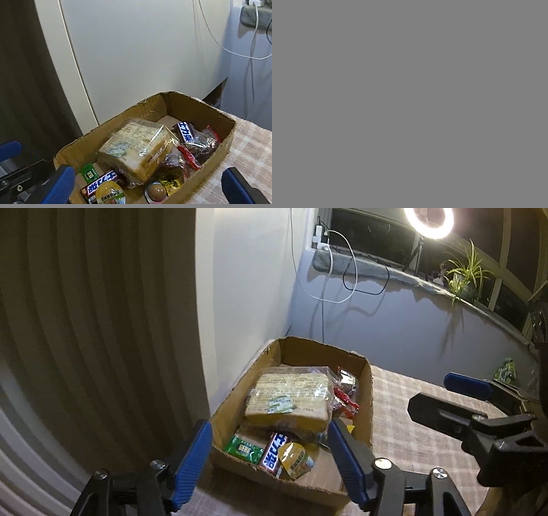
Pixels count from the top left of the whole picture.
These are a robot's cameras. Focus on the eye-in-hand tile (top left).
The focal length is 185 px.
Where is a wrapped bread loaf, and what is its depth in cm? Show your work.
Position in the image: (136, 148)
Opposite edges: (119, 170), (158, 123)
Size in pixels = √((158 - 119)² + (170 - 123)²) = 61 px
True size ≈ 8.9 cm
Depth = focal length · true size / size in pixels = 185 · 8.9 / 61 = 27.0 cm
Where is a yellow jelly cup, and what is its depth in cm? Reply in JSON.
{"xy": [111, 194], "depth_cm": 23.9}
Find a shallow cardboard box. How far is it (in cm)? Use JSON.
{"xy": [223, 142], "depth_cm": 23.8}
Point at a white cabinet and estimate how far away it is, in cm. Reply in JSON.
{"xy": [131, 31], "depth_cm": 33.1}
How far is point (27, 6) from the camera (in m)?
0.222
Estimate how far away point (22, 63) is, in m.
0.308
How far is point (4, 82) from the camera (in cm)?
29.4
